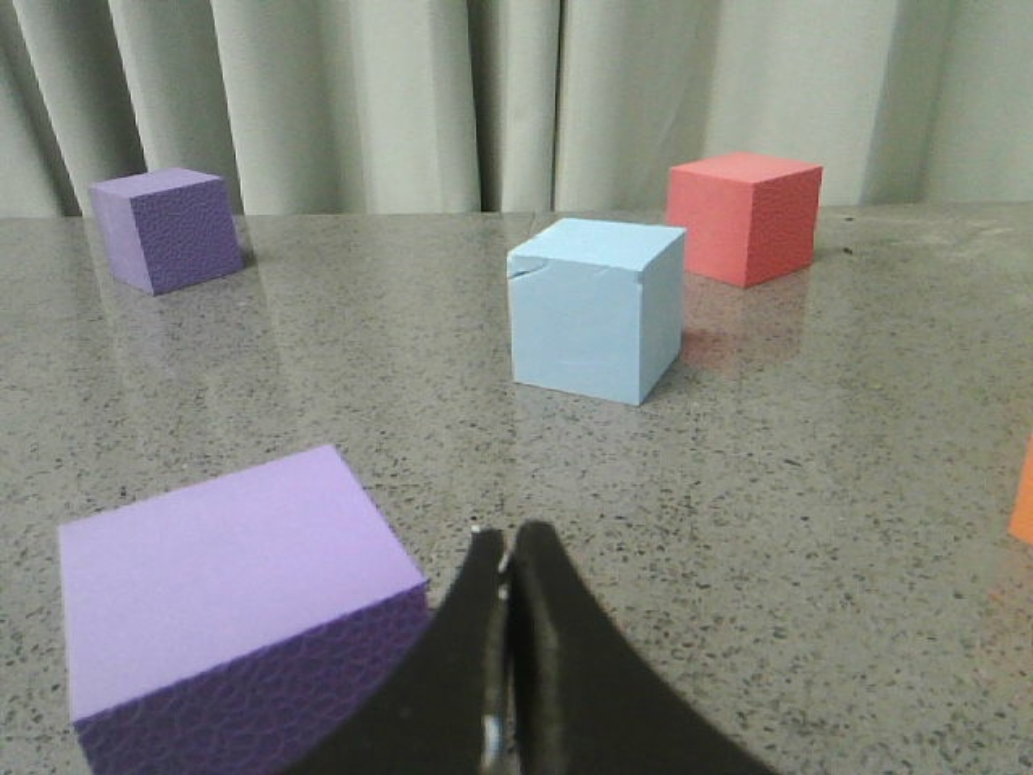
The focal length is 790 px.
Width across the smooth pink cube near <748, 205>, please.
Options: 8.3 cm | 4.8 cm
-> 8.3 cm
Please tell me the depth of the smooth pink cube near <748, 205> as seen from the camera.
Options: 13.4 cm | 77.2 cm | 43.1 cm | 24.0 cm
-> 43.1 cm
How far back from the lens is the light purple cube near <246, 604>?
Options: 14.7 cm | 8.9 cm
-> 14.7 cm
